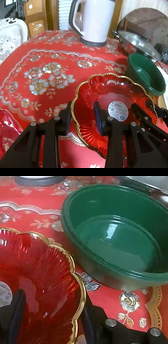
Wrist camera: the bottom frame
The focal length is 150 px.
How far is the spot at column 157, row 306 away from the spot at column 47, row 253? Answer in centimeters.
15.3 centimeters
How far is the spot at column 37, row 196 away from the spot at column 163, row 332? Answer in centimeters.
32.5 centimeters
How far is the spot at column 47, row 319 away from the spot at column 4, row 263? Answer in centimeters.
7.3 centimeters
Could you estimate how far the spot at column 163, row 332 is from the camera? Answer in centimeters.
15.8 centimeters
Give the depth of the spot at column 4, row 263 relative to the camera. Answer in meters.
0.139 meters
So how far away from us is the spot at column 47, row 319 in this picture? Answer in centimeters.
11.2 centimeters
